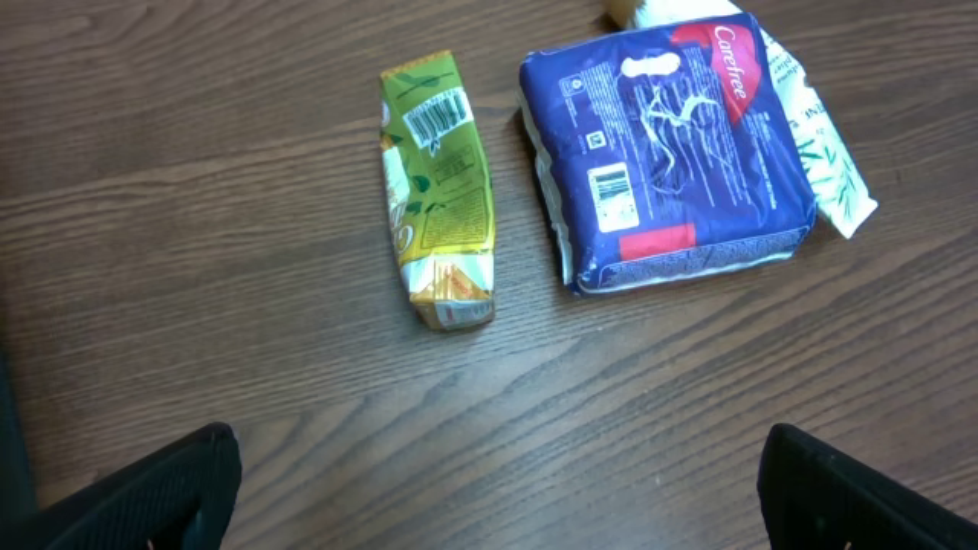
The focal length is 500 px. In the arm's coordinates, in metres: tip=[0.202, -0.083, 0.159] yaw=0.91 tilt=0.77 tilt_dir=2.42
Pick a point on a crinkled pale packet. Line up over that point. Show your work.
Crinkled pale packet: at (847, 205)
Where the gripper would land: (467, 439)
Offset right in the picture ≈ 0.202 m
Offset up in the picture ≈ 0.124 m
Picture right, in the arm's axes = (cos(yaw), sin(yaw)) = (cos(0.91), sin(0.91)) = (0.614, 0.790)
Picture up, in the arm's axes = (-sin(yaw), cos(yaw)) = (-0.790, 0.614)
Move = offset right × picture right + offset up × picture up = 0.202 × (0.614, 0.790) + 0.124 × (-0.790, 0.614) = (0.026, 0.236) m
Target = tip + move = (0.202, -0.083) + (0.026, 0.236) = (0.228, 0.153) m
Length of the move = √(0.026² + 0.236²) = 0.237 m
Already lined up (within 0.02 m)? 0.237 ≥ 0.02, so no
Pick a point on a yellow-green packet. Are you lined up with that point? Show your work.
Yellow-green packet: at (436, 167)
Where the gripper would land: (467, 439)
Offset right in the picture ≈ -0.021 m
Offset up in the picture ≈ 0.131 m
Picture right, in the arm's axes = (cos(yaw), sin(yaw)) = (cos(0.91), sin(0.91)) = (0.614, 0.790)
Picture up, in the arm's axes = (-sin(yaw), cos(yaw)) = (-0.790, 0.614)
Move = offset right × picture right + offset up × picture up = -0.021 × (0.614, 0.790) + 0.131 × (-0.790, 0.614) = (-0.116, 0.064) m
Target = tip + move = (0.202, -0.083) + (-0.116, 0.064) = (0.086, -0.019) m
Length of the move = √((-0.116)² + 0.064²) = 0.132 m
Lined up (within 0.02 m)? 0.132 ≥ 0.02, so no
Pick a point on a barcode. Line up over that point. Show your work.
Barcode: at (443, 113)
Where the gripper would land: (467, 439)
Offset right in the picture ≈ -0.017 m
Offset up in the picture ≈ 0.153 m
Picture right, in the arm's axes = (cos(yaw), sin(yaw)) = (cos(0.91), sin(0.91)) = (0.614, 0.790)
Picture up, in the arm's axes = (-sin(yaw), cos(yaw)) = (-0.790, 0.614)
Move = offset right × picture right + offset up × picture up = -0.017 × (0.614, 0.790) + 0.153 × (-0.790, 0.614) = (-0.131, 0.081) m
Target = tip + move = (0.202, -0.083) + (-0.131, 0.081) = (0.071, -0.002) m
Length of the move = √((-0.131)² + 0.081²) = 0.154 m
Already lined up (within 0.02 m)? 0.154 ≥ 0.02, so no
